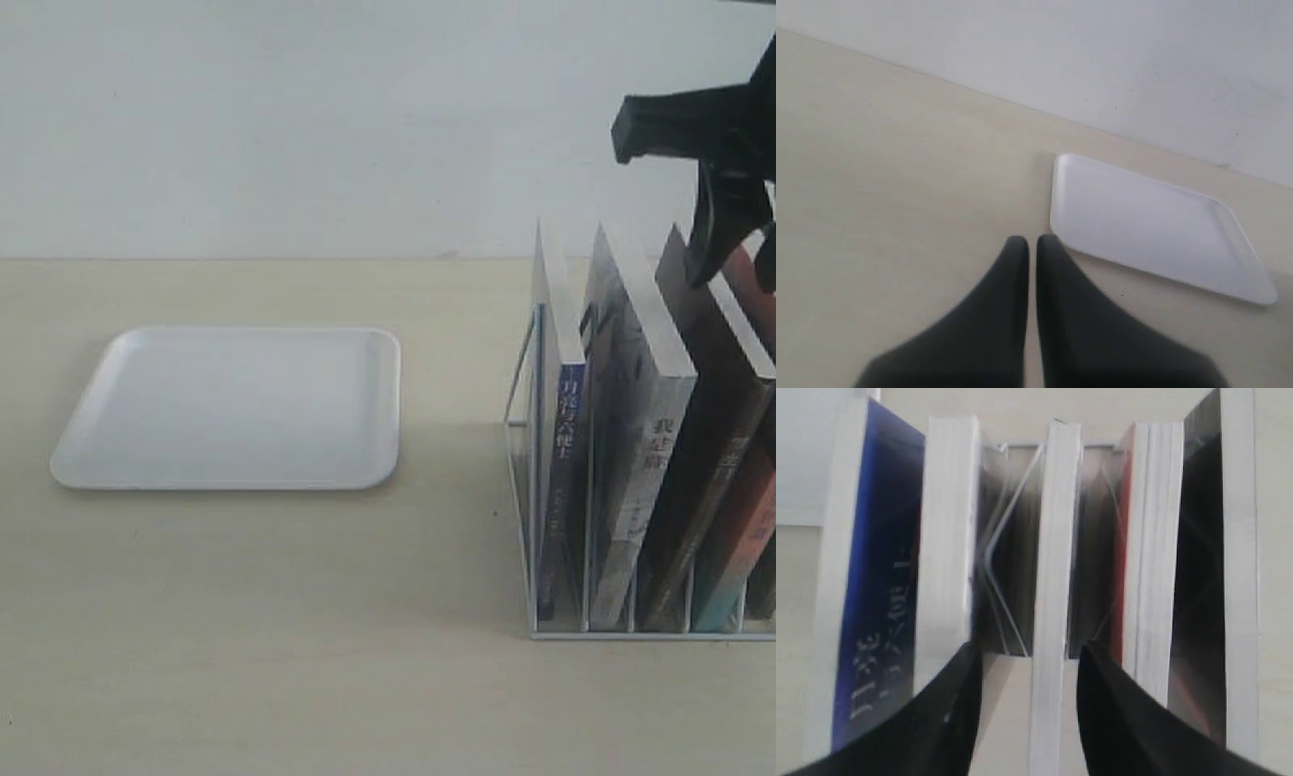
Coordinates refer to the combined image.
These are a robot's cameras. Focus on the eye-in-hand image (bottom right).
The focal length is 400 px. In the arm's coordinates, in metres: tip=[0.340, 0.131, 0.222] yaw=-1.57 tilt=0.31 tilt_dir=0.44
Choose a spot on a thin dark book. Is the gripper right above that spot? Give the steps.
Thin dark book: pixel (1051, 549)
Going straight down, the gripper lands at: (1037, 652)
Error right in the picture ≈ 0.004 m
Error up in the picture ≈ 0.036 m
Picture right, in the arm's axes = (cos(yaw), sin(yaw)) = (cos(-1.57), sin(-1.57)) = (0.001, -1.000)
Picture up, in the arm's axes = (-sin(yaw), cos(yaw)) = (1.000, 0.001)
Move = error right × picture right + error up × picture up = 0.004 × (0.001, -1.000) + 0.036 × (1.000, 0.001) = (0.036, -0.004) m
New position = tip + move = (0.340, 0.131) + (0.036, -0.004) = (0.376, 0.127) m
Length of the move = √(0.036² + (-0.004)²) = 0.036 m
Lined up (within 0.02 m)? 0.036 ≥ 0.02, so no
